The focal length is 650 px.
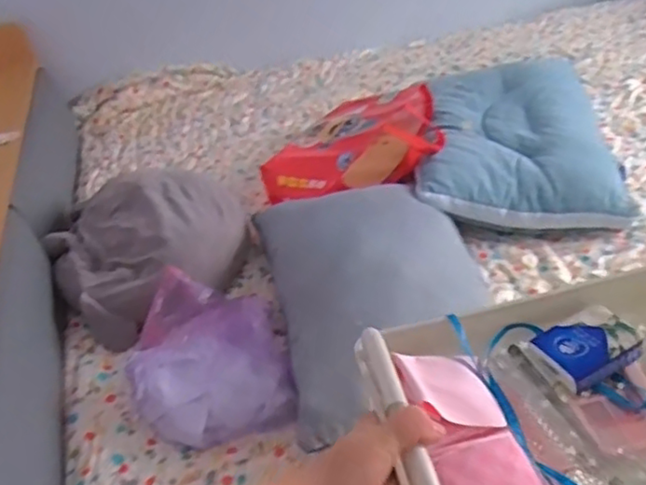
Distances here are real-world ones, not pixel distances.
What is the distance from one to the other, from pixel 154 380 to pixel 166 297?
0.15 meters

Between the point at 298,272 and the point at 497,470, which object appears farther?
the point at 298,272

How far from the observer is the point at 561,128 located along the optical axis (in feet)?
4.93

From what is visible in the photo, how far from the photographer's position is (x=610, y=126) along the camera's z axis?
1642 millimetres

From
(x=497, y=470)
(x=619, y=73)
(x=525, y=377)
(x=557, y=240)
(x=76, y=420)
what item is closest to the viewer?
(x=497, y=470)

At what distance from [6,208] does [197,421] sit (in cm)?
64.7

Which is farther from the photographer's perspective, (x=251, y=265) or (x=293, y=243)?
(x=251, y=265)

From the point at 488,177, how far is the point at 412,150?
0.625 feet

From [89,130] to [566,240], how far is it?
53.82 inches

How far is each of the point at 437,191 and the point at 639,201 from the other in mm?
453

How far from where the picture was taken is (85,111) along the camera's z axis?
1.93 m

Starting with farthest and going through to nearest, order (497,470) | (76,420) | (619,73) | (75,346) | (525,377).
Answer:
(619,73)
(75,346)
(76,420)
(525,377)
(497,470)

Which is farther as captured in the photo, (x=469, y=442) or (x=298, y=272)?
(x=298, y=272)

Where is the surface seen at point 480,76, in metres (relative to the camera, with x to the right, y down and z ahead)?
(0.434, -0.456, 1.788)

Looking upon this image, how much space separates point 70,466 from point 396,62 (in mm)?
1533

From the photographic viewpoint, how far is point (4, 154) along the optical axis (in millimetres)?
1424

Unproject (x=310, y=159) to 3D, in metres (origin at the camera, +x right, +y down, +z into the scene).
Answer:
(-0.028, -0.190, 1.483)

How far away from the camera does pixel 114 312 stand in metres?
1.20

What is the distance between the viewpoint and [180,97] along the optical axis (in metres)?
1.98

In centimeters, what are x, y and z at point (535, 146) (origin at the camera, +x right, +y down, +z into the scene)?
(47.6, -21.4, 145.5)

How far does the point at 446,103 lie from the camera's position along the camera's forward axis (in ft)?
5.54

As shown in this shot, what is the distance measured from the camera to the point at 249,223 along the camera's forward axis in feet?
4.50

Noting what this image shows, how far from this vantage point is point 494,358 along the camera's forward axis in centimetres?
56.5
